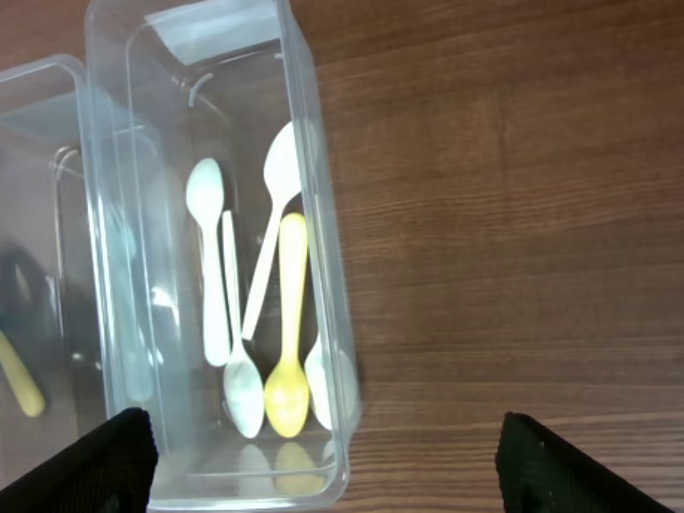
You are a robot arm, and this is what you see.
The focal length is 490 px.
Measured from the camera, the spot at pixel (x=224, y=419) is 14.3 in away.
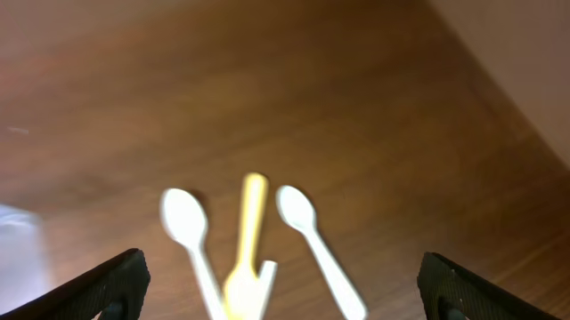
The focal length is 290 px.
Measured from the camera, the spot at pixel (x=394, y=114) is 15.3 in away.
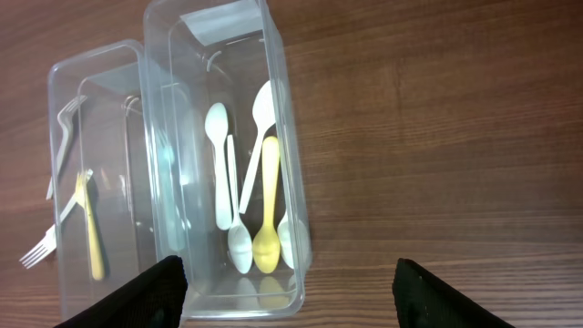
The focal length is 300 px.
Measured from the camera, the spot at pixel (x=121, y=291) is 2.7 in away.
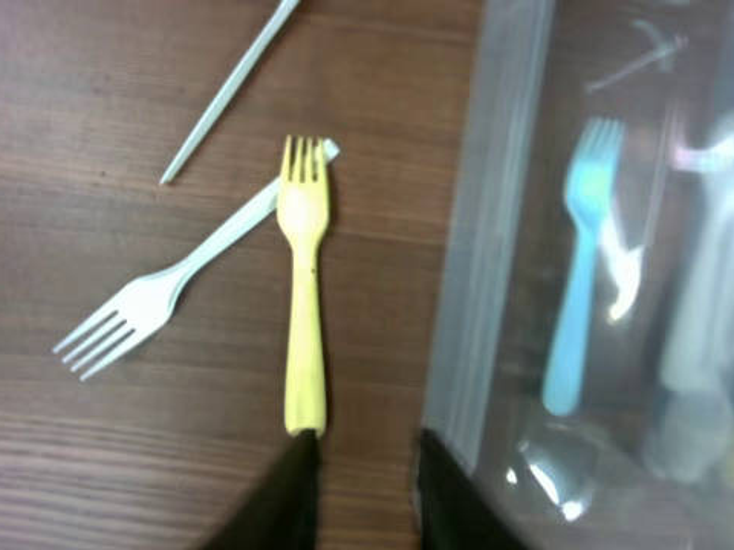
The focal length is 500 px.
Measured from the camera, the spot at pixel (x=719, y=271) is 10.8 in away.
